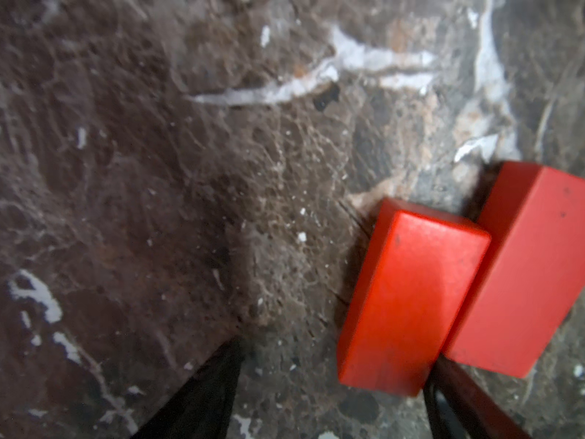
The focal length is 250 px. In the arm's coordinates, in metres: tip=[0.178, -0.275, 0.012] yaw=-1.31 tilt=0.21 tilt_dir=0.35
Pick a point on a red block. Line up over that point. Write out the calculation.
Red block: pixel (554, 218)
Going straight down, the gripper lands at: (328, 350)
Offset right in the picture: about 0.061 m
Offset up in the picture: about 0.054 m
Picture right, in the arm's axes = (cos(yaw), sin(yaw)) = (cos(-1.31), sin(-1.31)) = (0.258, -0.966)
Picture up, in the arm's axes = (-sin(yaw), cos(yaw)) = (0.966, 0.258)
Move = offset right * picture right + offset up * picture up = 0.061 * (0.258, -0.966) + 0.054 * (0.966, 0.258) = (0.068, -0.045) m
Target = tip + move = (0.178, -0.275) + (0.068, -0.045) = (0.246, -0.320) m
Distance to move = sqrt(0.068^2 + (-0.045)^2) = 0.082 m
Already lined up (within 0.02 m)? 0.082 >= 0.02, so no
